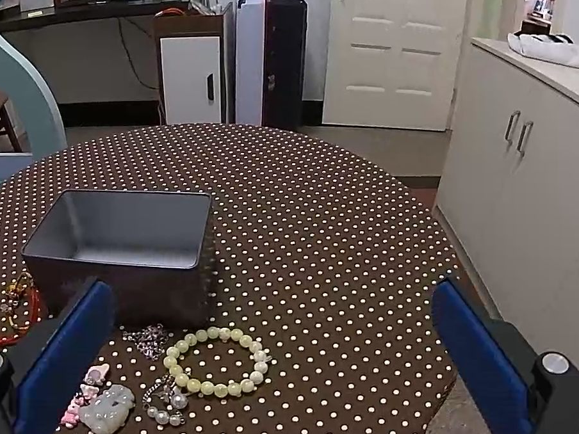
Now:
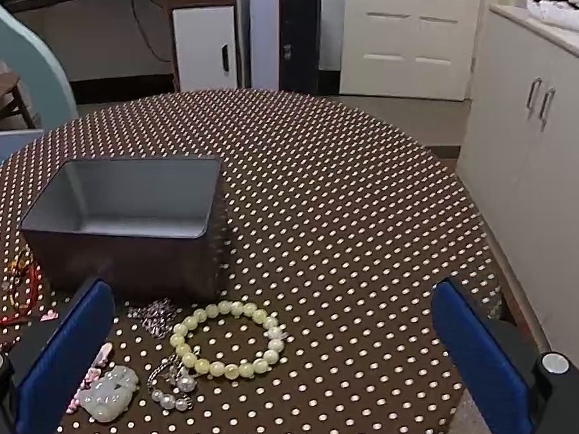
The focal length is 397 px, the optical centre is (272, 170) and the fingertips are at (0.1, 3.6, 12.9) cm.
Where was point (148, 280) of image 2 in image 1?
[142, 306]
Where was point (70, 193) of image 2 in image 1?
[68, 222]
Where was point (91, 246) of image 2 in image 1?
[86, 274]
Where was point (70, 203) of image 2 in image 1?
[67, 232]
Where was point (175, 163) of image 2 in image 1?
[169, 198]
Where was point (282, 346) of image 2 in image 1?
[266, 368]
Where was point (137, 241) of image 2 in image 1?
[131, 269]
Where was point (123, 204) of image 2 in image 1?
[118, 234]
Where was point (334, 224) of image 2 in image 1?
[314, 257]
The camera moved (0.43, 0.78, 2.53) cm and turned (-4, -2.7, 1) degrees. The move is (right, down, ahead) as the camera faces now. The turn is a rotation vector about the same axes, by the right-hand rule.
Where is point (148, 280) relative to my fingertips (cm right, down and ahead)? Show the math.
In image 1: (142, 306)
Lens distortion: too large to triangulate
Depth ≈ 25.9 cm
Right of the camera ≈ -8.6 cm
Down from the camera ≈ 7.6 cm
Offset = (right, down, depth) - fingertips = (-8.6, 7.6, 25.9) - (0.1, 3.6, 12.9) = (-8.7, 4.0, 13.0) cm
Between the fingers? no
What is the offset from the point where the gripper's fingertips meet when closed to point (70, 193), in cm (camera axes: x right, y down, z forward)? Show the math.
In image 1: (68, 222)
Lens distortion: too large to triangulate
Depth ≈ 32.1 cm
Right of the camera ≈ -18.0 cm
Down from the camera ≈ 2.1 cm
Offset = (right, down, depth) - fingertips = (-18.0, 2.1, 32.1) - (0.1, 3.6, 12.9) = (-18.1, -1.5, 19.2) cm
Between the fingers? no
